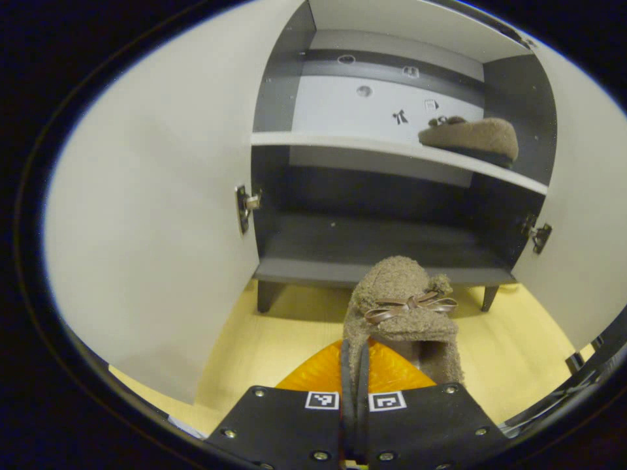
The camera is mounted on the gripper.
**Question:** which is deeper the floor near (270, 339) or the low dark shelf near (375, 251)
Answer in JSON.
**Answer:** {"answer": "low dark shelf"}

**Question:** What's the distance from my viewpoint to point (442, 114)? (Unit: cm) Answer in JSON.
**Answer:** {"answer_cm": 36.5}

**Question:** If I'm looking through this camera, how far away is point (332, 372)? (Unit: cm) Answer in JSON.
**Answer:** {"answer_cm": 8.7}

